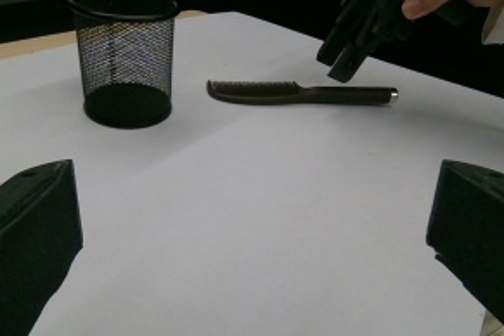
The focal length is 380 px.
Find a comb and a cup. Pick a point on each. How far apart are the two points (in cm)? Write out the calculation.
Comb: at (297, 94), depth ≈ 41.8 cm
Cup: at (123, 52), depth ≈ 29.6 cm
Difference in the image plane ≈ 15.8 cm
Depth difference = 41.8 − 29.6 = 12.2 cm
Straight-line distance = √(difference in the image plane² + depth difference²) = √(15.8² + 12.2²) = 20.0 cm
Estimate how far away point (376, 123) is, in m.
0.408
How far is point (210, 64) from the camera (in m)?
0.481
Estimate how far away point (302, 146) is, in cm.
35.2
